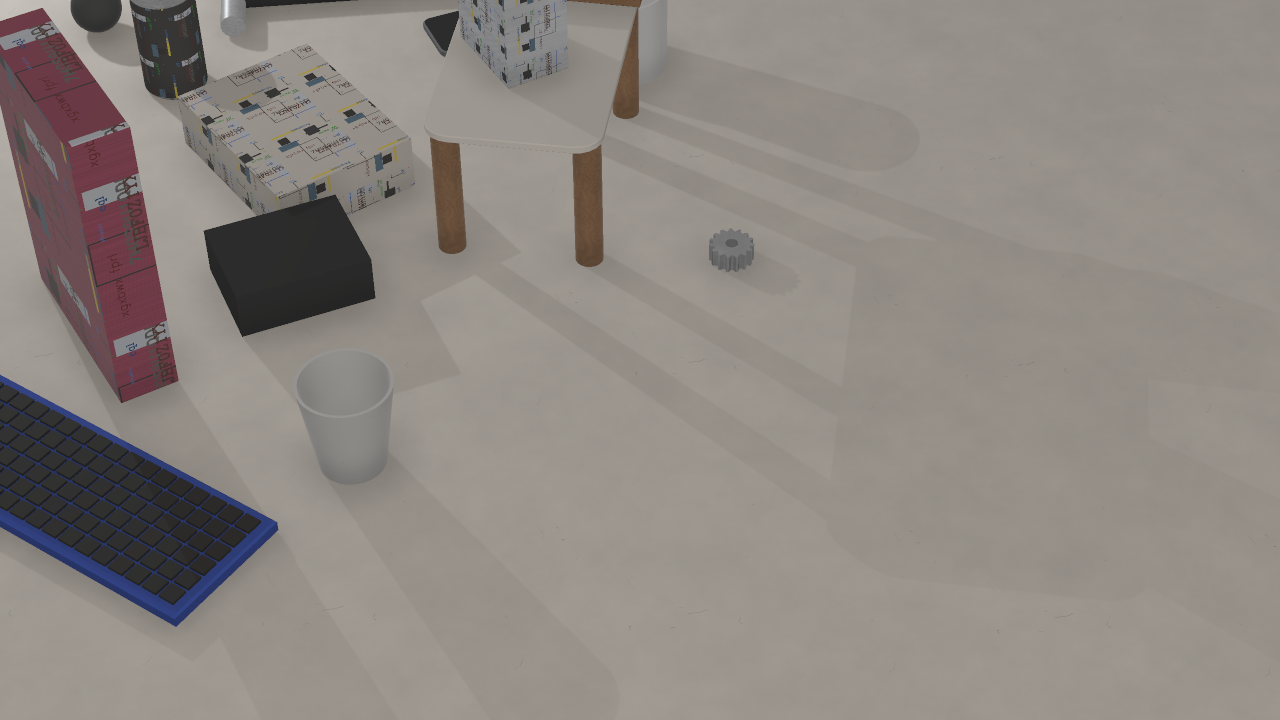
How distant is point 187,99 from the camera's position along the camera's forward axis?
2.37 m

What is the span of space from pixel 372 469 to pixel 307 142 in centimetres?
41.5

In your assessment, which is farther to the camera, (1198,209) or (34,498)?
(1198,209)

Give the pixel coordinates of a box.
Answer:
(289,265)

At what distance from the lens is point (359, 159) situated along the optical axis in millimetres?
2297

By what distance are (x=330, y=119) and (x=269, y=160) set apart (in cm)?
8.4

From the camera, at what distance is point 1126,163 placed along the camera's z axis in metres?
2.38

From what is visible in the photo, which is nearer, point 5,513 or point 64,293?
point 5,513

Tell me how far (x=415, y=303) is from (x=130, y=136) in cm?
36.9

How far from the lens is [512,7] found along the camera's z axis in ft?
7.08

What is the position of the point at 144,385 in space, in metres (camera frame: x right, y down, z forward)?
(-0.450, 0.023, 2.139)

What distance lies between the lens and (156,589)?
1953mm

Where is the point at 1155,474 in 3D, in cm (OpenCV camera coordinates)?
(45.2, 10.1, 206.9)

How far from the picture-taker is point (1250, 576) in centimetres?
198.2

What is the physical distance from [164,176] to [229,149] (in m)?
0.10

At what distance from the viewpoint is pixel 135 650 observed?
1928 millimetres

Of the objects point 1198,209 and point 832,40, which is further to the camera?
point 832,40

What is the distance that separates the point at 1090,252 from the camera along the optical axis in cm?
228.5

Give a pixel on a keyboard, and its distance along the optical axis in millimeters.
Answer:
(117, 509), 2019 millimeters
